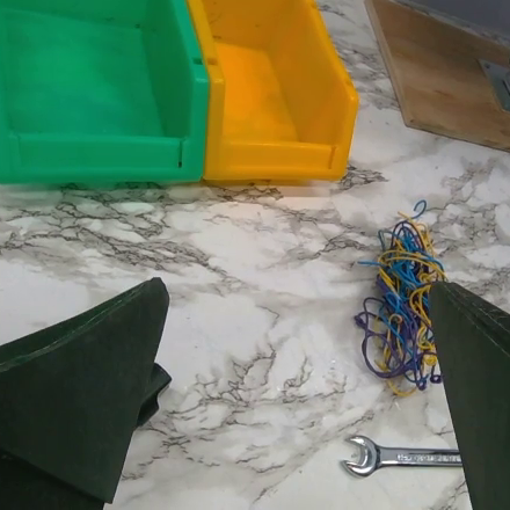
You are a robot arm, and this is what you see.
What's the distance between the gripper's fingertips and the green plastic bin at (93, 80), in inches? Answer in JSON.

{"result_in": 11}

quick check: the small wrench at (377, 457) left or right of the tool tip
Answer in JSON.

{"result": "right"}

